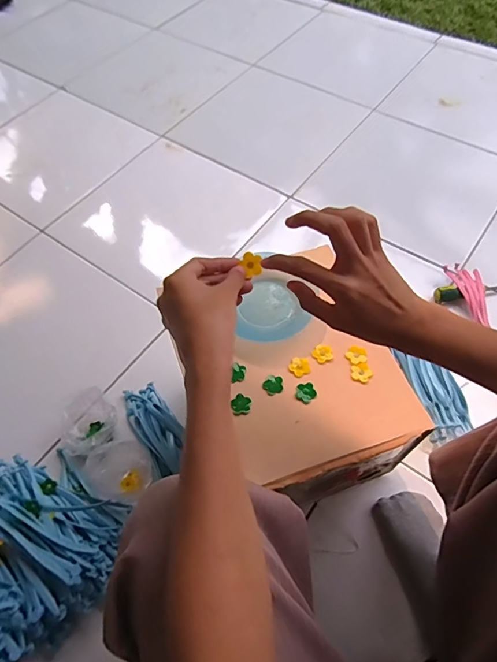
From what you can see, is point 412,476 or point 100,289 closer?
point 412,476

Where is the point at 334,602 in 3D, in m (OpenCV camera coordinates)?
(0.117, 0.368, 0.589)

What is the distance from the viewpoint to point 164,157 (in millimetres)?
1035

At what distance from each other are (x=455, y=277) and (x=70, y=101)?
1.051m

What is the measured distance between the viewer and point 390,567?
1.986 ft

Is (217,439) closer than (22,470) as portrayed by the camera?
Yes

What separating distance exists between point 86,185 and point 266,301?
2.311 ft

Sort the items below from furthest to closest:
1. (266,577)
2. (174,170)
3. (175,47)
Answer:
(175,47) > (174,170) > (266,577)

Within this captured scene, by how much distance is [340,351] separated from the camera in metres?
0.510

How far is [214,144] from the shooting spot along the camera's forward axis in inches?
52.86

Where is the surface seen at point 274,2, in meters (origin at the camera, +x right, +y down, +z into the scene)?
(0.082, -1.025, 1.353)

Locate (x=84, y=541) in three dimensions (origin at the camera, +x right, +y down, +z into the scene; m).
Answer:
(-0.223, 0.286, 0.589)

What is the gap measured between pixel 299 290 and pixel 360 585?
45.9cm

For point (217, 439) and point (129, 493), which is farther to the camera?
point (129, 493)

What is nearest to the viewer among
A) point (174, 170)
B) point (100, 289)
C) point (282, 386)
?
point (282, 386)

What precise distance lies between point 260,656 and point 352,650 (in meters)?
0.405

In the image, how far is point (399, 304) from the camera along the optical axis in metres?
0.358

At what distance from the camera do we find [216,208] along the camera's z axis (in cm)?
105.8

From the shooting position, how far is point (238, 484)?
29.0cm

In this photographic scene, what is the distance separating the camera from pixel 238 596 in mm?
257

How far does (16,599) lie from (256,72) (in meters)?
1.282

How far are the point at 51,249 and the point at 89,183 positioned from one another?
21.3 centimetres

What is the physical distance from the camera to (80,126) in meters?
1.117
